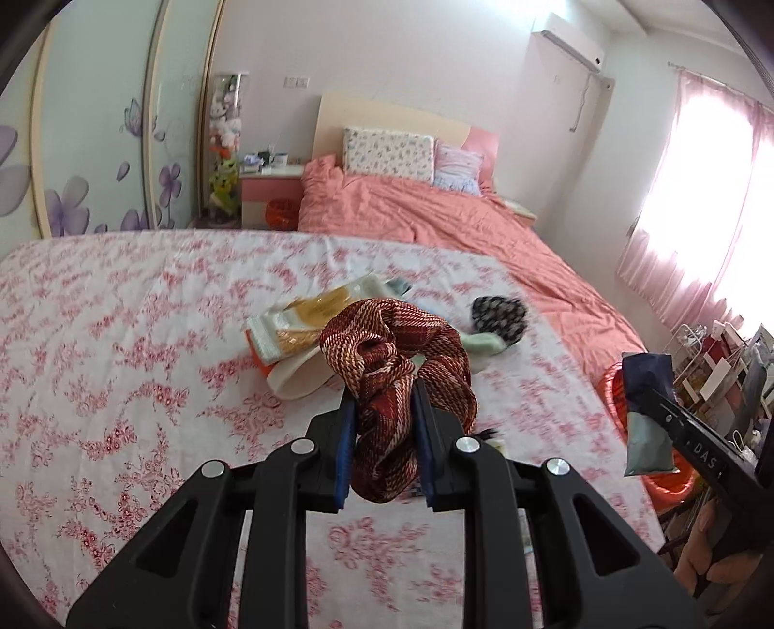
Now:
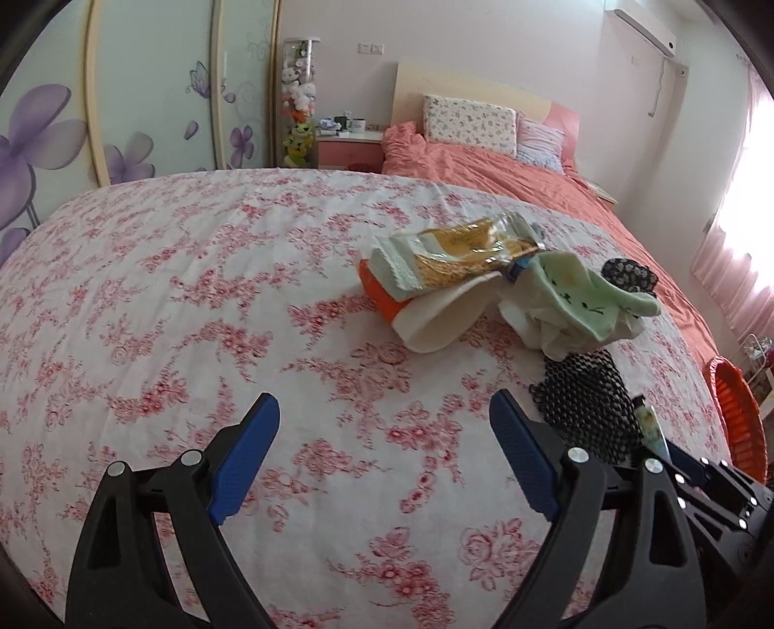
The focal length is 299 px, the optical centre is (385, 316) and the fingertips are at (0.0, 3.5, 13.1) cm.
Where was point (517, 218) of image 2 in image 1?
[372, 281]
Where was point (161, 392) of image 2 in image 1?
[117, 435]
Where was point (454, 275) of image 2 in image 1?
[305, 343]
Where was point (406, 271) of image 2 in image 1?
[269, 344]
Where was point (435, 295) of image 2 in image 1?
[292, 359]
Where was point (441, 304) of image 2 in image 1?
[295, 366]
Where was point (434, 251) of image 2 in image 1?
[294, 323]
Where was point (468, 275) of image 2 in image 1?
[314, 342]
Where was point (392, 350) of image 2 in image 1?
[271, 397]
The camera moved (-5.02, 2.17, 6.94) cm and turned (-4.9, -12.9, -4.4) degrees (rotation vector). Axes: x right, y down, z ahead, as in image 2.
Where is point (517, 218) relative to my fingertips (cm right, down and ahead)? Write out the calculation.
In image 1: (372, 281)
Lens distortion: too large to triangulate
Depth by eye: about 21.5 cm
Right of the camera: about 10.6 cm
Down from the camera: about -7.9 cm
From the fingertips = (right, down, depth) - fingertips = (10.6, -7.9, 21.5) - (0.0, 3.5, 13.1) = (10.6, -11.4, 8.4) cm
Would closing now pinch that exact spot? no
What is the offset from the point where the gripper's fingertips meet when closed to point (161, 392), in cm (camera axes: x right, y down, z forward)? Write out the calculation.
In image 1: (117, 435)
Lens distortion: too large to triangulate
Depth by eye: about 14.0 cm
Right of the camera: about -13.7 cm
Down from the camera: about 4.7 cm
From the fingertips = (right, down, depth) - fingertips = (-13.7, 4.7, 14.0) - (0.0, 3.5, 13.1) = (-13.7, 1.2, 0.9) cm
Would closing now pinch that exact spot? no
